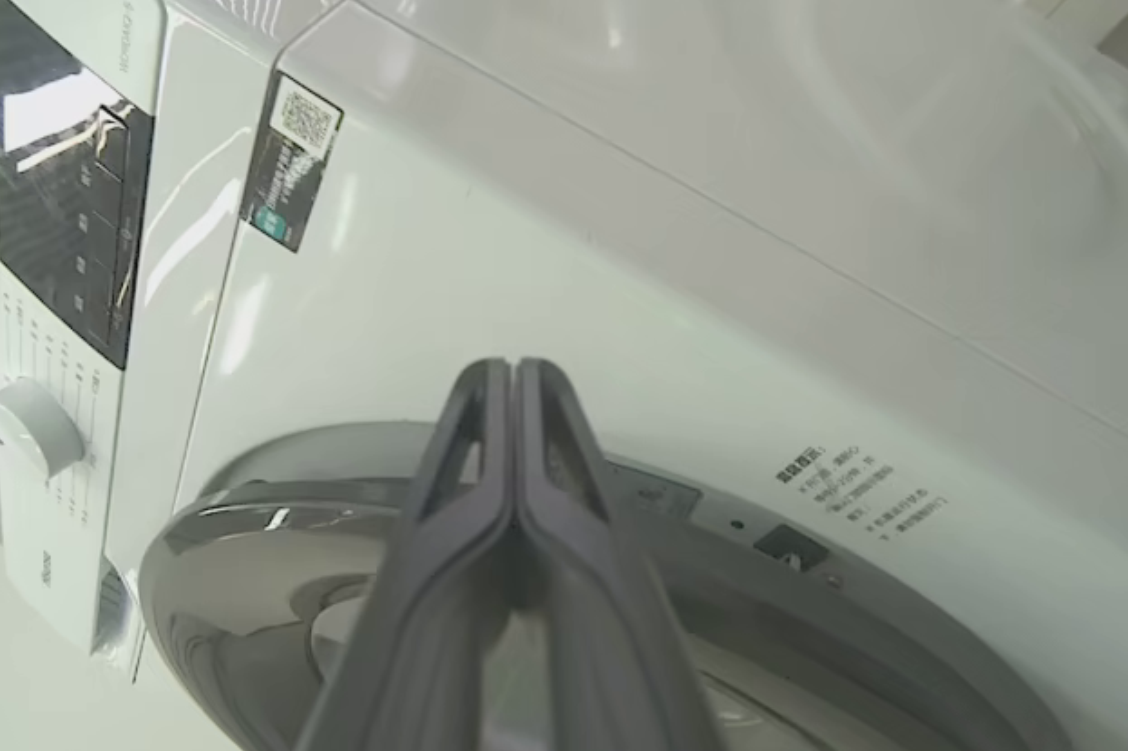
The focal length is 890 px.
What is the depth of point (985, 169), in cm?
33.2
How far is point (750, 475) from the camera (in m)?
0.279
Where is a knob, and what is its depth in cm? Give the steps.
Position in the image: (29, 426)
Edges: (0, 389), (64, 467)
Size in the image = √((64 - 0)² + (467 - 389)²) = 101 px
Physical size ≈ 5.1 cm
Distance = focal length × physical size / size in the image = 890 × 5.1 / 101 = 44.9 cm
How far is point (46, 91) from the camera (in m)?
0.308
